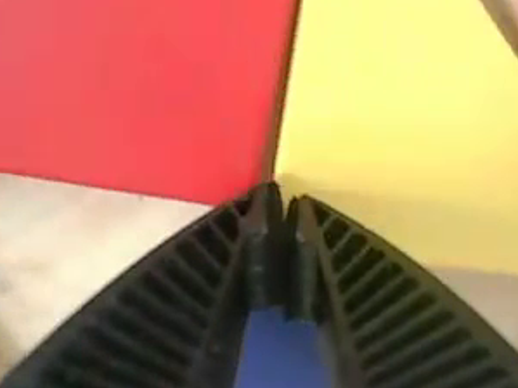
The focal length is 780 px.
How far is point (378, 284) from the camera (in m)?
0.103
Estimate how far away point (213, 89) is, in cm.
12.1
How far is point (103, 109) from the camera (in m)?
0.119
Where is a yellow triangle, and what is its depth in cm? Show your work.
Pixel: (427, 109)
Opposite edges: (284, 191), (506, 42)
Span in pixels = √((506 − 284)² + (191 − 42)²) = 267 px
Actual span ≈ 4.3 cm
Depth = focal length × actual span / span in pixels = 780 × 4.3 / 267 = 12.6 cm
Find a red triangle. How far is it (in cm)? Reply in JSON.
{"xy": [108, 45], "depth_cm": 11.7}
